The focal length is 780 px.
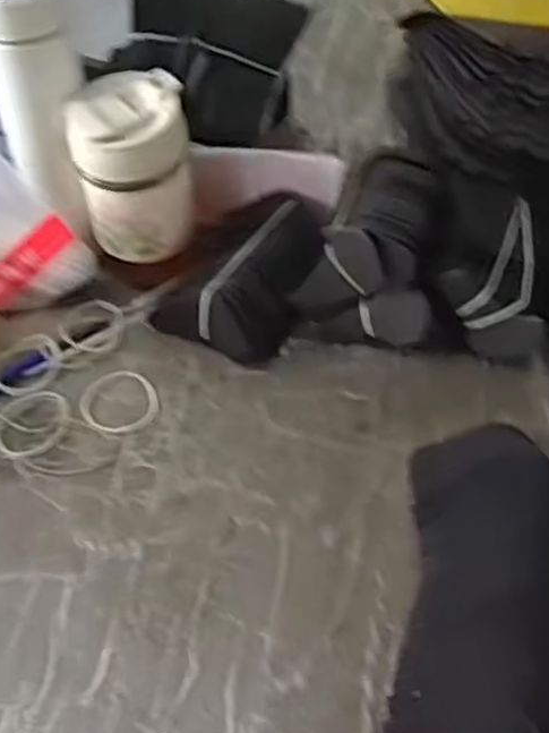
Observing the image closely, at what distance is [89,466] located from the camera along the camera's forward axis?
20.39 inches

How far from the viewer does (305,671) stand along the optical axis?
0.43 meters

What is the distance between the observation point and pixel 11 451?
52.6 cm

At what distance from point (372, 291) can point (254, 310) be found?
3.52 inches

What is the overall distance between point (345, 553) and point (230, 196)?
0.32 metres

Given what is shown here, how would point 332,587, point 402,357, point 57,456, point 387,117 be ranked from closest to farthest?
1. point 332,587
2. point 57,456
3. point 402,357
4. point 387,117

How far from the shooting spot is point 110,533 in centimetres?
48.5

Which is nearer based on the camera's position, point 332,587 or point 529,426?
point 332,587

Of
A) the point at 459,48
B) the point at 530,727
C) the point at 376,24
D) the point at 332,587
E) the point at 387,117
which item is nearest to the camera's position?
the point at 530,727

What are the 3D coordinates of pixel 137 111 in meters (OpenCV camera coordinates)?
(-0.096, -0.179, 0.538)

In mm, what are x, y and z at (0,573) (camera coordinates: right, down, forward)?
(-168, 127, 467)

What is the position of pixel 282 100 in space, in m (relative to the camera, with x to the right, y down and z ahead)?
(0.006, -0.222, 0.647)

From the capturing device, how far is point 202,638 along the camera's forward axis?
1.445 feet

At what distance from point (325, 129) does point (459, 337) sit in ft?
1.11

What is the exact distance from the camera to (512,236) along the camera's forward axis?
22.97 inches

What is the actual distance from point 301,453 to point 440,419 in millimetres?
103

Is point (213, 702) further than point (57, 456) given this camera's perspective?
No

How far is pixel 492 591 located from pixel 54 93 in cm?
43.5

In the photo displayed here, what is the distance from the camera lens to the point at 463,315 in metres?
0.56

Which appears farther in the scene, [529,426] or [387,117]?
[387,117]

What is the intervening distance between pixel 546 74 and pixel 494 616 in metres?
0.49

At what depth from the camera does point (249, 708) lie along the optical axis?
41.6 cm

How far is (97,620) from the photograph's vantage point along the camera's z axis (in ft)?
1.47
